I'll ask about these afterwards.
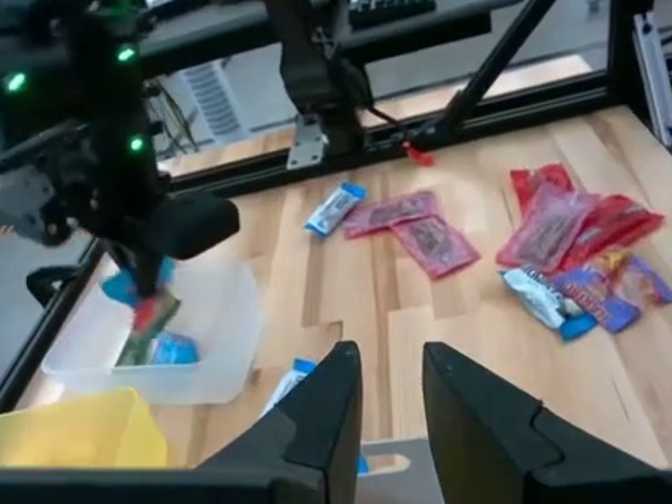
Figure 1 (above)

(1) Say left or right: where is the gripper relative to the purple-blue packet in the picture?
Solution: left
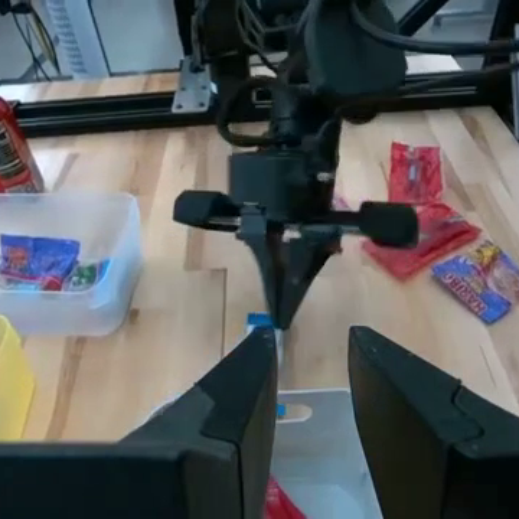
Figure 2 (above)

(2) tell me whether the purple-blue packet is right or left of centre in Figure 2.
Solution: left
